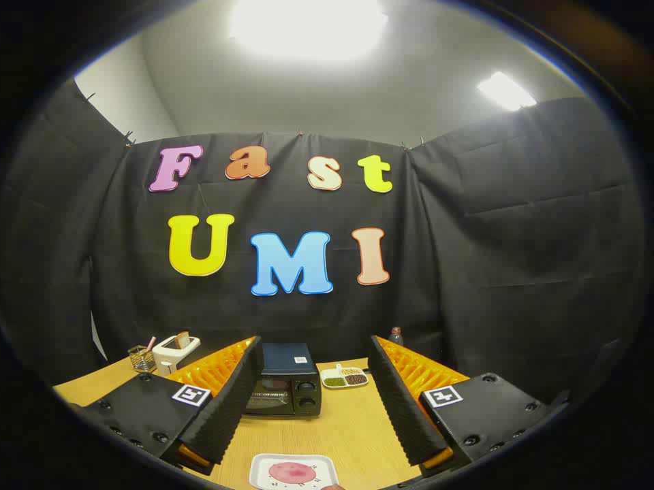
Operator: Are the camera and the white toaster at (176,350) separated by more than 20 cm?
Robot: yep
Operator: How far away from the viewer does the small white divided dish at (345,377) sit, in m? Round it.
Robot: 0.63
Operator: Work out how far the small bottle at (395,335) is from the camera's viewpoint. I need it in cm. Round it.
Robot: 66
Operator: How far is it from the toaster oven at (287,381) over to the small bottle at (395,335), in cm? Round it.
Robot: 41
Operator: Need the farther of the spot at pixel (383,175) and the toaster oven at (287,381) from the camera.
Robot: spot at pixel (383,175)
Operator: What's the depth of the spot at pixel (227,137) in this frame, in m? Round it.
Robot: 1.15
